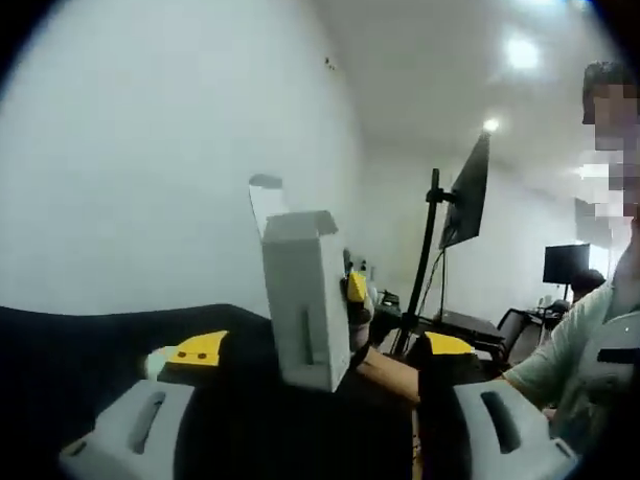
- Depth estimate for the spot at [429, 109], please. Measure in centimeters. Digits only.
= 159.5
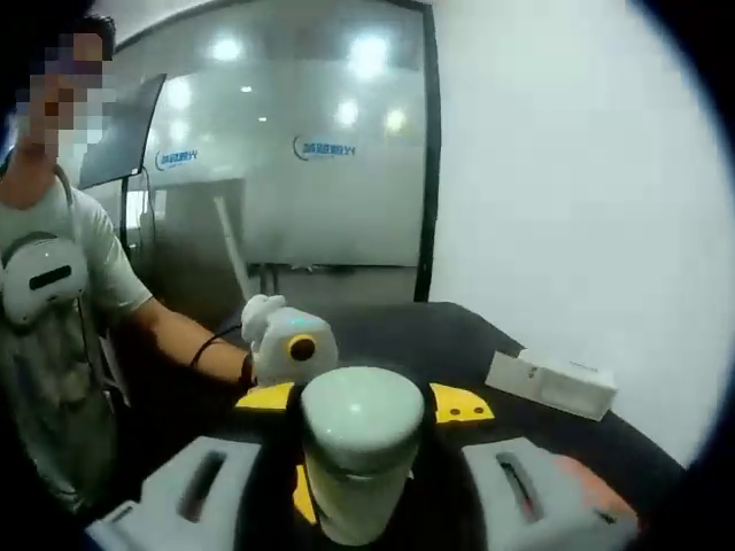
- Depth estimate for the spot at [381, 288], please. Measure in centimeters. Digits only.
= 101.7
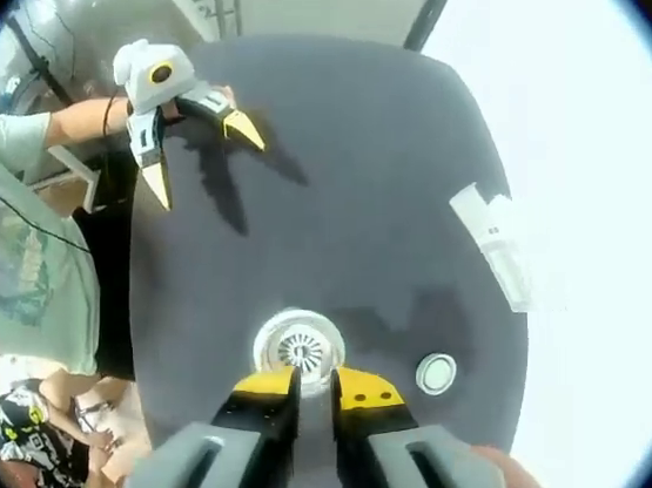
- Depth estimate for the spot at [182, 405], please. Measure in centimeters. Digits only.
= 23.8
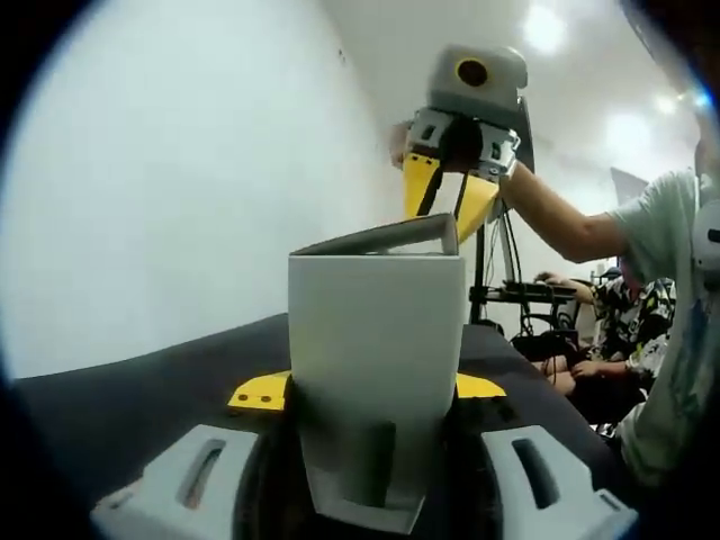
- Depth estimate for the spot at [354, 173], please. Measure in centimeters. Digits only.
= 151.7
